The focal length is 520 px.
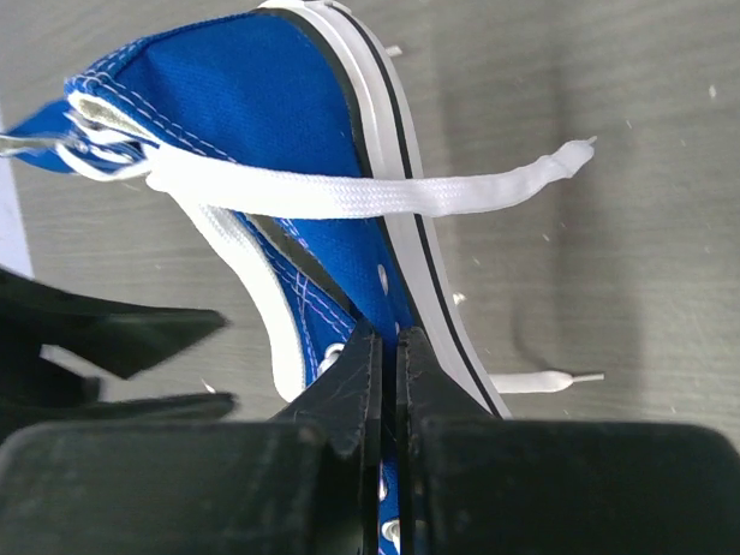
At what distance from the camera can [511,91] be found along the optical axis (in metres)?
0.280

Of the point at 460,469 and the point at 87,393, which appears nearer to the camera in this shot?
the point at 460,469

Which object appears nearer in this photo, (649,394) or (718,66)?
(718,66)

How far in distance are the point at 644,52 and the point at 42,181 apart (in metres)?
0.622

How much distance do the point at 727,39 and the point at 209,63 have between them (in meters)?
0.225

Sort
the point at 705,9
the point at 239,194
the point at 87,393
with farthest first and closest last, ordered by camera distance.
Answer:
the point at 87,393
the point at 705,9
the point at 239,194

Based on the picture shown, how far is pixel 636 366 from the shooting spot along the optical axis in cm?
26.7

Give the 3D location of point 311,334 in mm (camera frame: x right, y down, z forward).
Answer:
(-16, 16, 146)

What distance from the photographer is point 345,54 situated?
0.138m

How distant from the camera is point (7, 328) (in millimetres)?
275

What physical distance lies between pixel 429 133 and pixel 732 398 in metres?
0.216

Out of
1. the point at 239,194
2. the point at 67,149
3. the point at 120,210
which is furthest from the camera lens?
the point at 120,210

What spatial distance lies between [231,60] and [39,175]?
59.7 centimetres

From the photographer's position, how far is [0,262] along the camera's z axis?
699 mm

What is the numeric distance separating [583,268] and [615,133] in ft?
0.233

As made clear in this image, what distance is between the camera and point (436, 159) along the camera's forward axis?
1.029ft

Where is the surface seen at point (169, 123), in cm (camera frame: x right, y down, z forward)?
(-4.5, -3.5, 11.9)

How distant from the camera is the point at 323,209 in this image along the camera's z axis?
11.9 cm

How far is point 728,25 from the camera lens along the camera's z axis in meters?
0.218

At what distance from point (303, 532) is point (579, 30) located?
0.283m

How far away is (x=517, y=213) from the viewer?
0.953 ft

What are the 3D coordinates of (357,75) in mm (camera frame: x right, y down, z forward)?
(-3, -53, 137)
